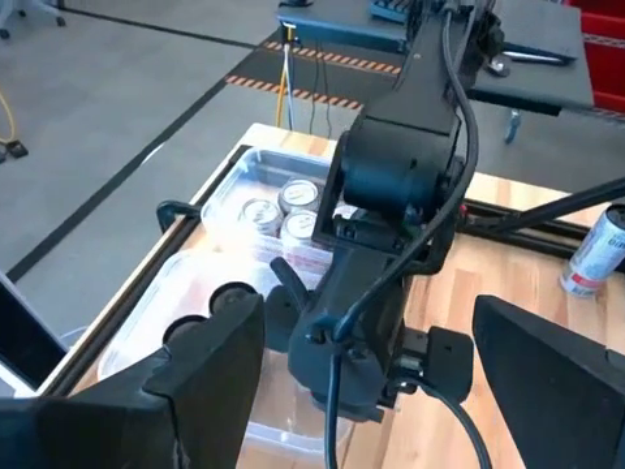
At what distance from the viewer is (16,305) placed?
1.088 m

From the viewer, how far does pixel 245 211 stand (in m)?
0.609

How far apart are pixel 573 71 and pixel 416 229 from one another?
1.038 meters

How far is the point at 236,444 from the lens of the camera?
86 mm

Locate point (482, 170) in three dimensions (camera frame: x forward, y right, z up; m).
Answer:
(2.209, 0.909, 0.344)

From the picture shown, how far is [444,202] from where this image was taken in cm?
24.4

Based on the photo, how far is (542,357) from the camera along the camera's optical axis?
75 millimetres

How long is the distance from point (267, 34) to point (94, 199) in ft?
6.633

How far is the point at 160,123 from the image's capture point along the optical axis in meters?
2.533

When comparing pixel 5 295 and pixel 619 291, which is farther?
pixel 5 295

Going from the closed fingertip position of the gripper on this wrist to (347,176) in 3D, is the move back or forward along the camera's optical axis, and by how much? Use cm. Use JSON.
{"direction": "forward", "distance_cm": 14.4}

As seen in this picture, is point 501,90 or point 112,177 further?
point 112,177

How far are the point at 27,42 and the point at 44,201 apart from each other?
188.9 centimetres

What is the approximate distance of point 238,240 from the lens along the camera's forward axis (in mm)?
585

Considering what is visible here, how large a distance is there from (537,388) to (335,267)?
0.560ft

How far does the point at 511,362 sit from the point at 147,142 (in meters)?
2.564

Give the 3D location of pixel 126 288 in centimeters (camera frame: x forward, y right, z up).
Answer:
(64.9, -28.0, -8.2)

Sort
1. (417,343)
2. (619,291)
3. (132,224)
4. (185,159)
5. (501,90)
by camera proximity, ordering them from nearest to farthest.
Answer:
(417,343) → (619,291) → (501,90) → (132,224) → (185,159)

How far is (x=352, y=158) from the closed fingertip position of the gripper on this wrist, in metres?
0.154

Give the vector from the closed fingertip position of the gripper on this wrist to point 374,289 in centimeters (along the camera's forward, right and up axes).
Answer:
(11.1, 1.7, -0.9)

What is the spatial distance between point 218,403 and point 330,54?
10.767ft

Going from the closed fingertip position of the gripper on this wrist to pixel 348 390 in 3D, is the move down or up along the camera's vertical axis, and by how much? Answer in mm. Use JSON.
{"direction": "down", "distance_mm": 71}

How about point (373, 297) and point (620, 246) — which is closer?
point (373, 297)

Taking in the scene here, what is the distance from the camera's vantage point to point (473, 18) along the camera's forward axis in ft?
1.089

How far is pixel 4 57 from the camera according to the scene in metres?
3.042

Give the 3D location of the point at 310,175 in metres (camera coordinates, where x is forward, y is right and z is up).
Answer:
(0.692, -0.002, 0.097)

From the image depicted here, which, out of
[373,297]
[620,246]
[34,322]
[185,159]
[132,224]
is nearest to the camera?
[373,297]
